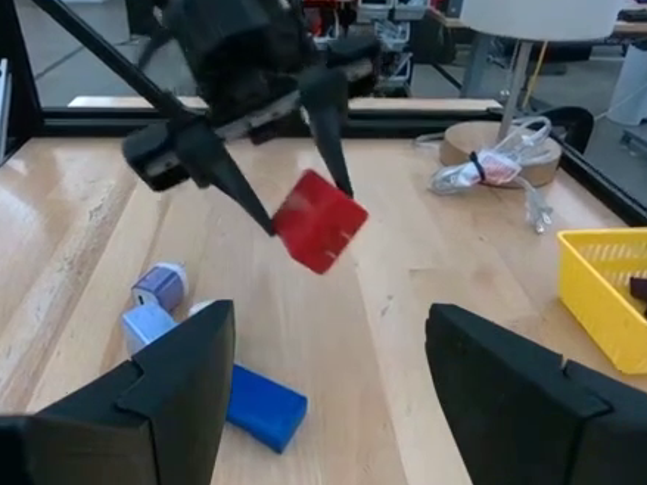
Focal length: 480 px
### what is distance of the spot at pixel [602, 426] to the camera
Report lengths in mm. Just the number.
58

### Would you say the spot at pixel [53, 114] sits under 290 millimeters away from the camera? (Y/N)
N

### checking depth order, the spot at pixel [142, 364] or the spot at pixel [621, 236] nearer the camera?
spot at pixel [142, 364]

### How far back from the lens is the spot at pixel [103, 316]? Report lengths in mm. Just the number.
363

